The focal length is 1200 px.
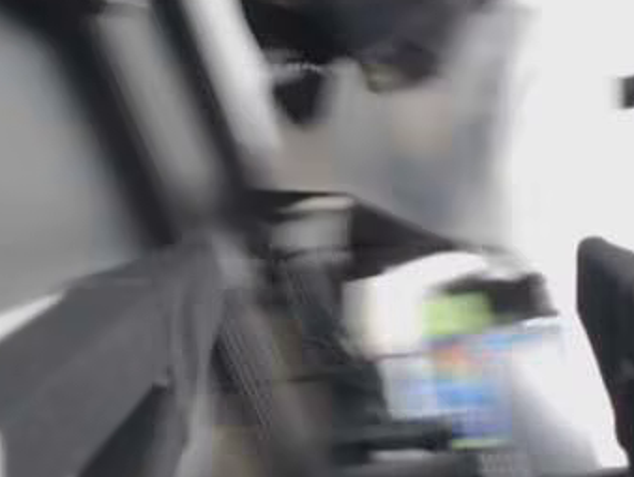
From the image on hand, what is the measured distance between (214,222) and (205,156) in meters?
0.04

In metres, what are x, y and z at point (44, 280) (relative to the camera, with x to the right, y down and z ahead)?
(-0.110, 0.017, 0.500)

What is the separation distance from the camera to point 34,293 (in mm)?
490

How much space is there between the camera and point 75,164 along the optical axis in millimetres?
560

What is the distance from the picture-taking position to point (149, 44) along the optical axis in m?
0.70

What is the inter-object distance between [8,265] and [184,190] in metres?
0.24

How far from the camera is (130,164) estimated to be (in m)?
0.62

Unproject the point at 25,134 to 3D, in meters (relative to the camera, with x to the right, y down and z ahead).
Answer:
(-0.122, -0.044, 0.517)

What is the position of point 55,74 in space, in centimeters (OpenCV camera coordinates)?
(-11.9, -7.5, 56.0)

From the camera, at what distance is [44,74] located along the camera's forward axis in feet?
1.80

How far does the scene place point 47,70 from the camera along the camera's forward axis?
55.4 cm

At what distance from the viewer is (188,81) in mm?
763

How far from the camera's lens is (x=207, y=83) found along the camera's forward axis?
0.78 metres

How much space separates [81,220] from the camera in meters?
0.55
